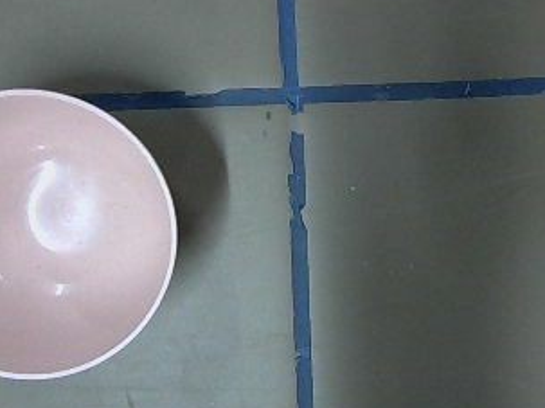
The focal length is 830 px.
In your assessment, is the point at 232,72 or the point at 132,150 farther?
the point at 232,72

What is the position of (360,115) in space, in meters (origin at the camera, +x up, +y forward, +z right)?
(0.052, 0.484, 0.052)

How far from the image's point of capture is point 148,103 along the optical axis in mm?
490

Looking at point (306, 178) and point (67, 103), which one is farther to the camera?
point (306, 178)

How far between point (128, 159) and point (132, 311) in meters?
0.08

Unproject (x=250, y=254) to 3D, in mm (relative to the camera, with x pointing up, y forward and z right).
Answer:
(-30, 500, -12)

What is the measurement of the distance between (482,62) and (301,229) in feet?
0.48

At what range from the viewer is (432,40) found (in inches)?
18.69

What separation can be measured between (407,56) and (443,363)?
0.611 ft

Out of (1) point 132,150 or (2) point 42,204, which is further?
(2) point 42,204

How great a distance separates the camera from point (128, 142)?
1.440 feet

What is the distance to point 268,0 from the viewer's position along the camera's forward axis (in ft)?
1.56

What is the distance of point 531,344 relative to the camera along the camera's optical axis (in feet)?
1.63

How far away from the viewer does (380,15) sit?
0.47 m

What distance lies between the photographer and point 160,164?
495 millimetres

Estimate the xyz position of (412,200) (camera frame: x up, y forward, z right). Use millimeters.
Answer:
(2, 489, 83)

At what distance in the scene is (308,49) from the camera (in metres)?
0.48

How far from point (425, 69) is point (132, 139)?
175 mm

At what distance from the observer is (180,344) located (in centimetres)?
51.1

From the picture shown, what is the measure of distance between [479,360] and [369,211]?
4.45 inches

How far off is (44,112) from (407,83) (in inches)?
7.95
